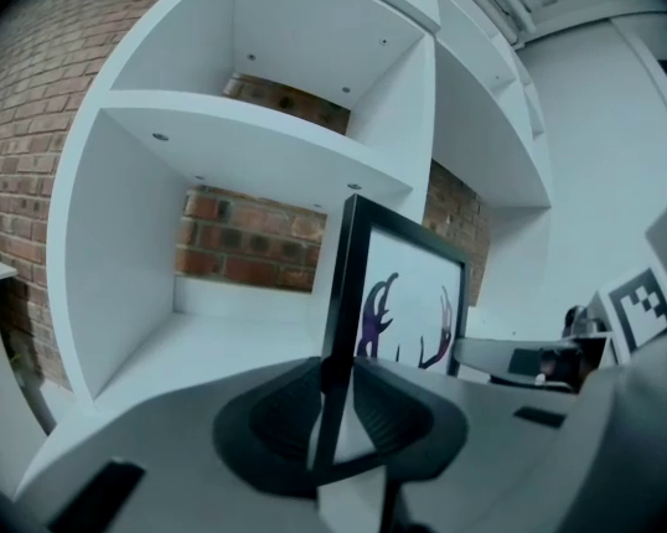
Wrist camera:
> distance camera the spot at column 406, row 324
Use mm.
Roughly 124 mm
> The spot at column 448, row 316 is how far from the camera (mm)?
Roughly 143 mm
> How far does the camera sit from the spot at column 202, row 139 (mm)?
Roughly 114 mm
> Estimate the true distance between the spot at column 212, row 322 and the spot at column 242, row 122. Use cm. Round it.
Roughly 31 cm
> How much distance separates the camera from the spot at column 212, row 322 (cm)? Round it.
Roughly 28 cm
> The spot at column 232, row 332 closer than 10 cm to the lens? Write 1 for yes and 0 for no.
0
